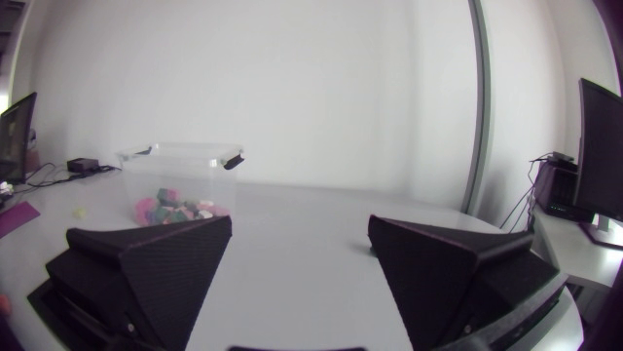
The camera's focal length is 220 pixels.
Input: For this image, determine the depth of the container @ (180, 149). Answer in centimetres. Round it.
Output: approx. 53 cm
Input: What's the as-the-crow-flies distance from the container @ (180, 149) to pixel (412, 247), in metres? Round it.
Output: approx. 0.59 m
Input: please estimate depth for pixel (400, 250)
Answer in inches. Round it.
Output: approx. 3 in
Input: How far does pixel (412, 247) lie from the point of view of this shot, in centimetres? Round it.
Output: approx. 7 cm
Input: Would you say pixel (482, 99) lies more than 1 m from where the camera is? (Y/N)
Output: N
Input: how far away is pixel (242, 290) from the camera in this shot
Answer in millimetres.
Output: approx. 290 mm
